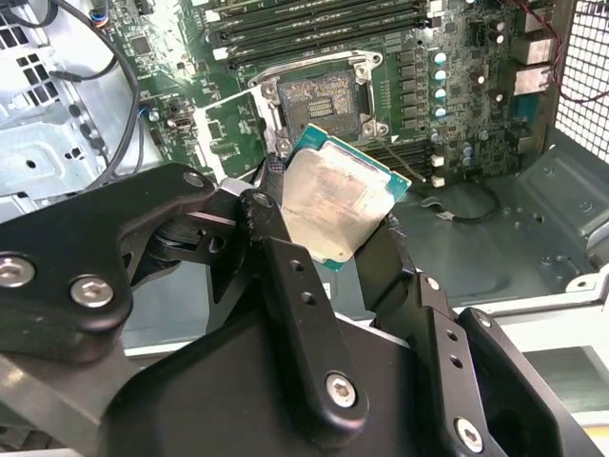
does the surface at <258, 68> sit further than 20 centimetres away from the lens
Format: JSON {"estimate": true}
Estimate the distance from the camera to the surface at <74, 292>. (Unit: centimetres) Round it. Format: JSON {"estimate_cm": 6}
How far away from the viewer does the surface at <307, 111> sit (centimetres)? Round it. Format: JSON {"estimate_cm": 30}
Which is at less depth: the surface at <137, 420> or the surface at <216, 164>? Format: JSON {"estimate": "surface at <137, 420>"}
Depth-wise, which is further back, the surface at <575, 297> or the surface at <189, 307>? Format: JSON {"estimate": "surface at <189, 307>"}
